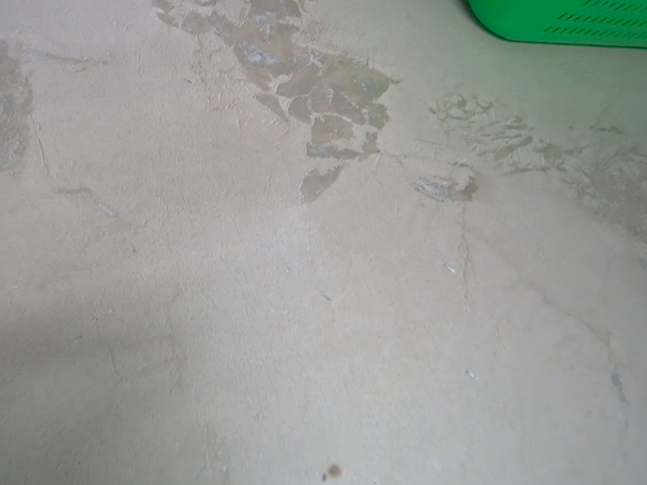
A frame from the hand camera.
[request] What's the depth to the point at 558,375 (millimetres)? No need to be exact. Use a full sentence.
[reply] The picture puts the point at 558,375 at a depth of 265 millimeters.
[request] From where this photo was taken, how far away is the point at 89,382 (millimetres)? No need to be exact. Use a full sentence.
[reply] The point at 89,382 is at a depth of 152 millimeters.
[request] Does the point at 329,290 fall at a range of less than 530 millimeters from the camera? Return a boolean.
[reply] true
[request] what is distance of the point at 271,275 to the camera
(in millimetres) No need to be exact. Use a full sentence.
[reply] The depth of the point at 271,275 is 209 millimeters.
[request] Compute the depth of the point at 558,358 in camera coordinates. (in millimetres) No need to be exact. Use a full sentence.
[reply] From the viewpoint of this photo, the point at 558,358 is 269 millimeters away.
